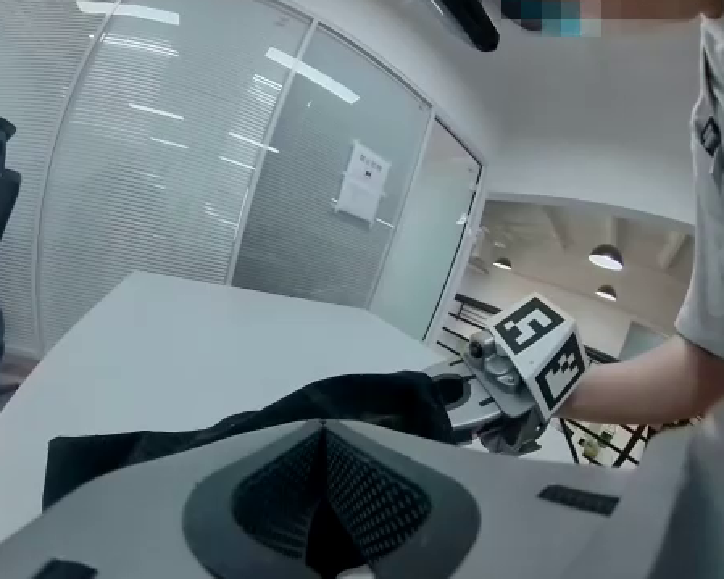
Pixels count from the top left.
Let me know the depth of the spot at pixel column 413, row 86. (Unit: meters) About 1.537 meters
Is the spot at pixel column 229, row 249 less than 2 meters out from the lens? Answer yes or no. Yes
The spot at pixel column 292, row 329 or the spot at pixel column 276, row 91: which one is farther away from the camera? The spot at pixel column 276, row 91
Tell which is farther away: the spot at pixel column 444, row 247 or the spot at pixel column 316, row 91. The spot at pixel column 444, row 247
